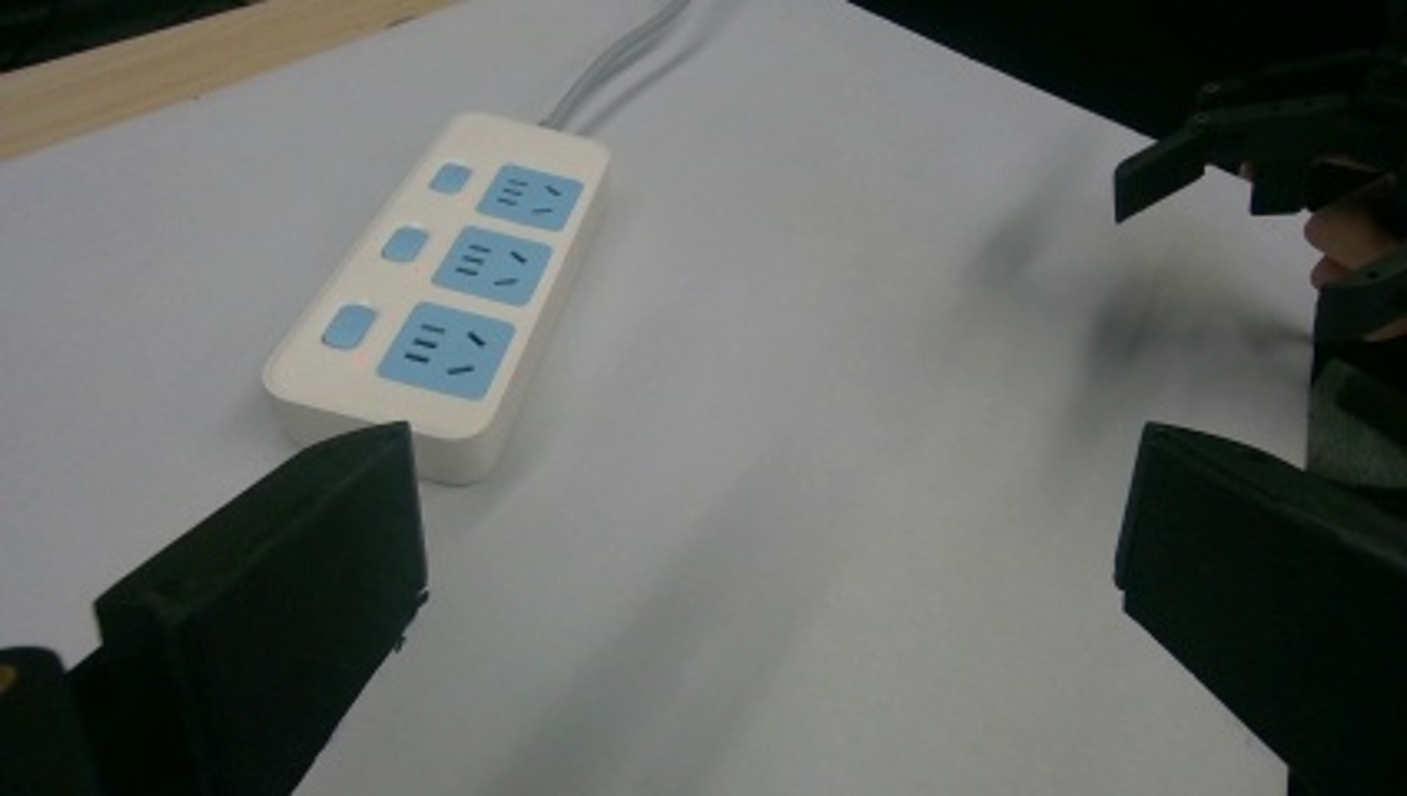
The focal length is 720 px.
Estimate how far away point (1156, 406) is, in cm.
32.3
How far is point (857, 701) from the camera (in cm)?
21.8
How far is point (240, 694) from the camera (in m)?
0.06
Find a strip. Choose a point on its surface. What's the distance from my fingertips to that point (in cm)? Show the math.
Where the fingertips would meet: pixel (765, 446), depth ≈ 11.4 cm
Strip: pixel (446, 290), depth ≈ 24.7 cm
Forward = object depth − fingertip depth = 24.7 − 11.4 = 13.3 cm
Right of the fingertips ≈ -9.8 cm
Down from the fingertips ≈ -4.5 cm
Straight-line distance = √(forward² + right² + down²) = √(13.3² + (-9.8)² + (-4.5)²) = 17.1 cm
